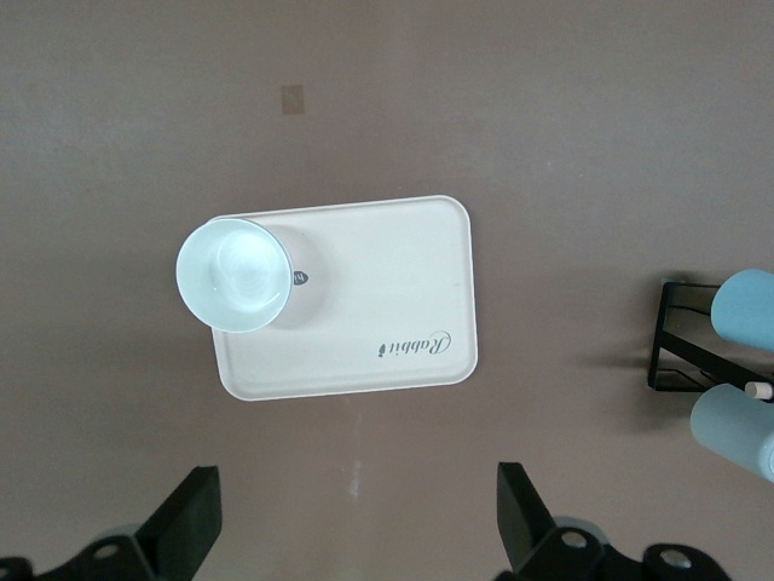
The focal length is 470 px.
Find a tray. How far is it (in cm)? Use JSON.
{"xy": [398, 280], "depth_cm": 53.5}
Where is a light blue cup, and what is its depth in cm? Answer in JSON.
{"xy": [744, 308], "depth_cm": 43.3}
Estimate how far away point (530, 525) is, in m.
0.12
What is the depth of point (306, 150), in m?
0.51
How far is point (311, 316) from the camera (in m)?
0.54
